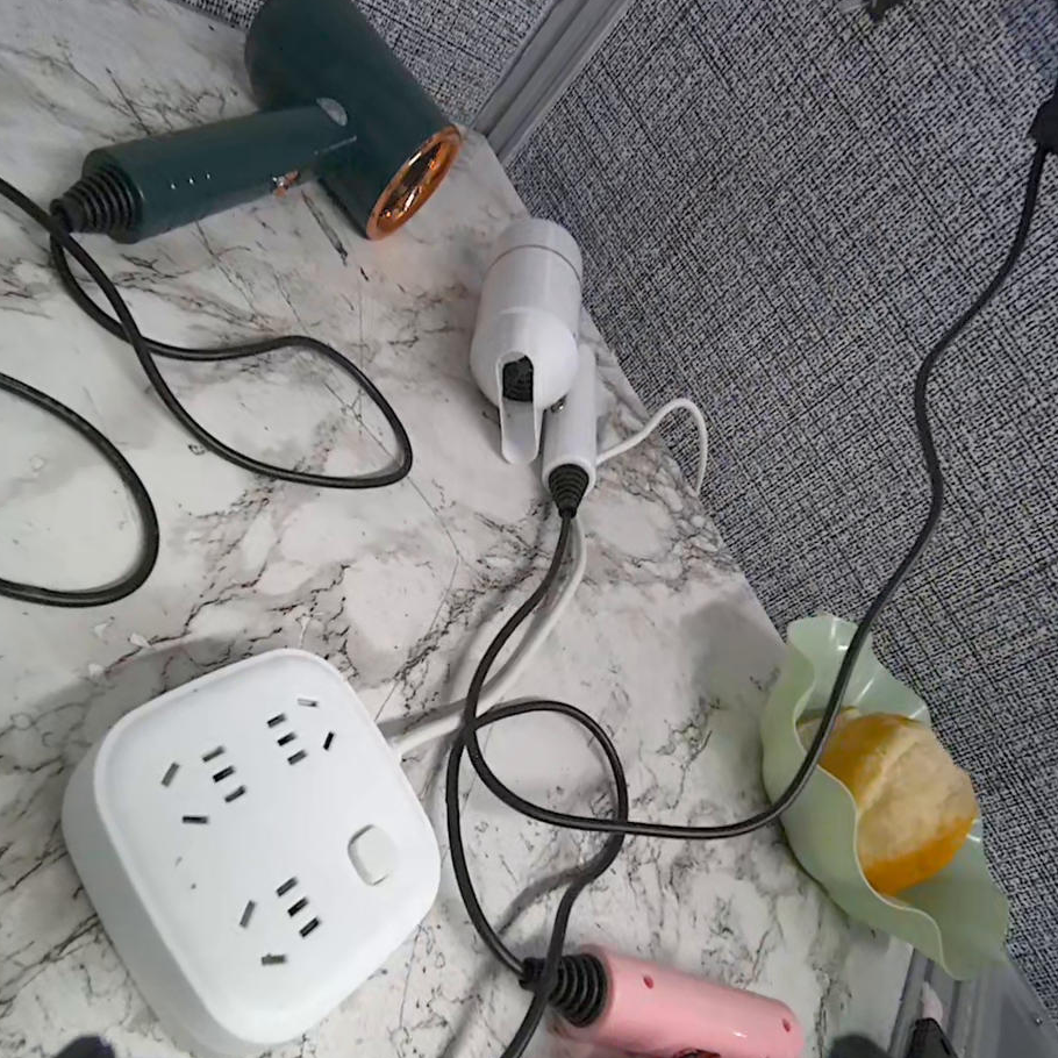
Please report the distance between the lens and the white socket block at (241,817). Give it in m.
0.219
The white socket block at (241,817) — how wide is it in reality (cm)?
9.7
